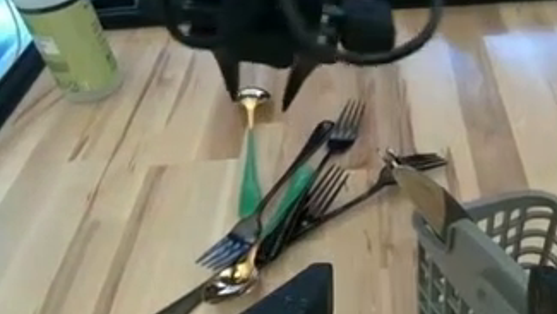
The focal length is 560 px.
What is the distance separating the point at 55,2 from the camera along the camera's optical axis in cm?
60.3

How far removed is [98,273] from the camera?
0.47 meters

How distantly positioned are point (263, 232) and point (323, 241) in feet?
0.16

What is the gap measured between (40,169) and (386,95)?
1.176 ft

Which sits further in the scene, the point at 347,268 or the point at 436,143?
the point at 436,143

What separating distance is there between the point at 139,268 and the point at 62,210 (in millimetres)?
118

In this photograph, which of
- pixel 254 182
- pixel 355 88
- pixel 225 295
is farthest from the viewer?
pixel 355 88

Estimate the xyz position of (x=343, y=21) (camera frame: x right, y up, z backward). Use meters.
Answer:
(0.049, 0.098, -0.409)

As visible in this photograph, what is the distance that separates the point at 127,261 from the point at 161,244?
0.03 metres

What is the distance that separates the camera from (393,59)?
0.42 m

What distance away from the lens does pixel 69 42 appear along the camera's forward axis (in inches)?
24.66

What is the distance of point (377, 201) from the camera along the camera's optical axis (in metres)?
0.48

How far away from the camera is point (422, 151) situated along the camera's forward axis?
20.43 inches

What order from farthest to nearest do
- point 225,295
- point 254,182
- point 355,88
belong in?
point 355,88, point 254,182, point 225,295

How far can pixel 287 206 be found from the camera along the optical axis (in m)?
0.47

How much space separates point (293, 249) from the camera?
1.486 feet

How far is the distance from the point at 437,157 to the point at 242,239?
195mm

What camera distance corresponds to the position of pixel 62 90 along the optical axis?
2.200 feet

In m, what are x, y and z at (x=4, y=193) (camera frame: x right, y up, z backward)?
(-0.257, -0.036, -0.572)

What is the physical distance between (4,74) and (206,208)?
13.72 inches

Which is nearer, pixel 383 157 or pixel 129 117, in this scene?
pixel 383 157

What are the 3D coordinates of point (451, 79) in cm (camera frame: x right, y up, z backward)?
(19.2, 8.6, -60.1)

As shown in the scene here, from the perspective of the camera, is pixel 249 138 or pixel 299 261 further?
pixel 249 138
